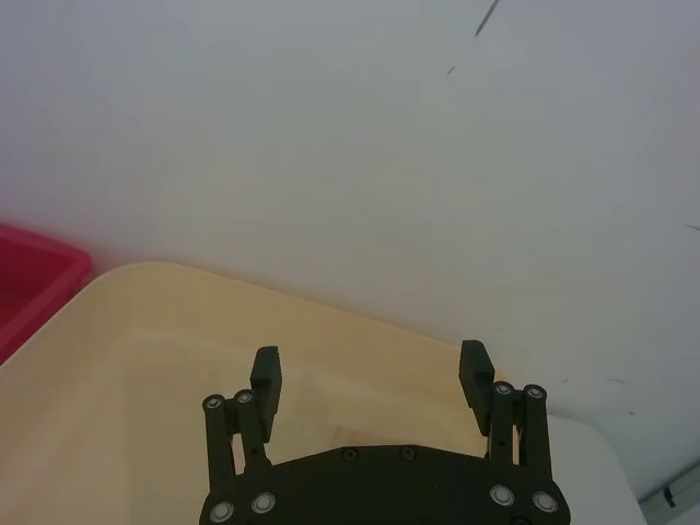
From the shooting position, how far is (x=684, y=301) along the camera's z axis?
1.066ft

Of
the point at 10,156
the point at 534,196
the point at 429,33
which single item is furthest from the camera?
the point at 10,156

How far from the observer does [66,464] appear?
27.0 cm

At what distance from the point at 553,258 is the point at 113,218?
0.355 m

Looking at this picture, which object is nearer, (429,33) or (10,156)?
(429,33)

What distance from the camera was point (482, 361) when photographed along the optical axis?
0.534 ft

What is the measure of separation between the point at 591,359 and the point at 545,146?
202mm

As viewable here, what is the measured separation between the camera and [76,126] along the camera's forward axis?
0.314 metres

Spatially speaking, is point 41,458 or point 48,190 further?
point 48,190

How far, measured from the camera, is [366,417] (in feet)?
1.162

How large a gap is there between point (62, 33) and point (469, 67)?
10.28 inches

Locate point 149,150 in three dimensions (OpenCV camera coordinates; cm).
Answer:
(-14.9, -8.3, 31.5)

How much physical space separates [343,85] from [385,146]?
0.153ft

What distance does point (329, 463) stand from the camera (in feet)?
0.360

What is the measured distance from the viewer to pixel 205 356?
357 millimetres

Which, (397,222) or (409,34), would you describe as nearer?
(409,34)

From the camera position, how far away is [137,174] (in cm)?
32.9

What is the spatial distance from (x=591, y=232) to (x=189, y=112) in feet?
0.962

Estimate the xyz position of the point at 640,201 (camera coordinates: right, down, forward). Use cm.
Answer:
(19.5, -4.1, 28.8)

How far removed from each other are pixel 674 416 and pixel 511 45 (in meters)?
0.372

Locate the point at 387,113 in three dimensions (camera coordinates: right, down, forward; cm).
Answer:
(2.3, -9.6, 27.5)

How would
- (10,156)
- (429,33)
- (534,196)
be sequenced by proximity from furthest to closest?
(10,156) → (534,196) → (429,33)

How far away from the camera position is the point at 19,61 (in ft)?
0.961
